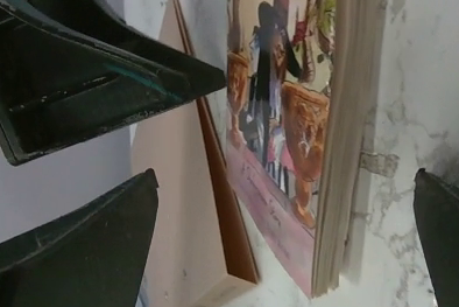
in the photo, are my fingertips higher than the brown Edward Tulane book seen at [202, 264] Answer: Yes.
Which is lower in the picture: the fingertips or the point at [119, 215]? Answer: The point at [119, 215].
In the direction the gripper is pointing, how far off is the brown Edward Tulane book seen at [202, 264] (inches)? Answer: Approx. 2.0 in.
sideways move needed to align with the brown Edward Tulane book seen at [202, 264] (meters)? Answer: Left: 0.061 m.
